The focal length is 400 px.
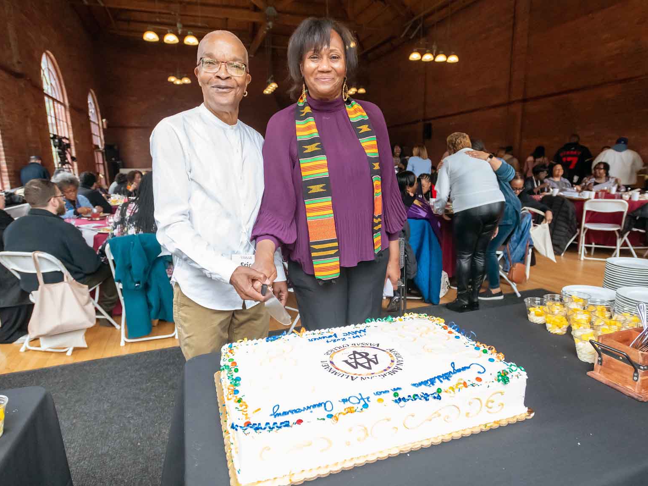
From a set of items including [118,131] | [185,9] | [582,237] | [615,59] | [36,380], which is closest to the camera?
[36,380]

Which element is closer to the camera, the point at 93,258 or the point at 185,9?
the point at 93,258

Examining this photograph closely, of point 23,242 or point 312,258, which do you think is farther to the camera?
point 23,242

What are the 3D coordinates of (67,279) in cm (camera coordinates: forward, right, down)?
(274, -177, 25)

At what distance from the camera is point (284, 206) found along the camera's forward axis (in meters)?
1.13

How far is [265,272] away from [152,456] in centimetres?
128

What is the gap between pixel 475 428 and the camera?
0.74 metres

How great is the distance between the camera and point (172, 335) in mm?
3142

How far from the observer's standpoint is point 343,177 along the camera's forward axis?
3.72 ft

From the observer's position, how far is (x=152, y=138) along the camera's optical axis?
1.13m

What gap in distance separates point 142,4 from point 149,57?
3.78 metres

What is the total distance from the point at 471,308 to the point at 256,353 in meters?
3.02

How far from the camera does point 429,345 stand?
93cm

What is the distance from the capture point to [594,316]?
1.10m

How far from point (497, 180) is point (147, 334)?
10.0 feet

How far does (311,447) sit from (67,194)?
196 inches

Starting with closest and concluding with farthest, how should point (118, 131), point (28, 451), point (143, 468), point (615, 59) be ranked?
point (28, 451), point (143, 468), point (615, 59), point (118, 131)

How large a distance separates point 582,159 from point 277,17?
8.30m

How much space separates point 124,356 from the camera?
110 inches

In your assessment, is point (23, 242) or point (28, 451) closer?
point (28, 451)

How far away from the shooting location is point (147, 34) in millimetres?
8781

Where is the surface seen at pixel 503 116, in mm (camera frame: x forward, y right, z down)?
(9831, 4431, -3119)

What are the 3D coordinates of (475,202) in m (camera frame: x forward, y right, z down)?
(3.19, 1.21, -0.33)
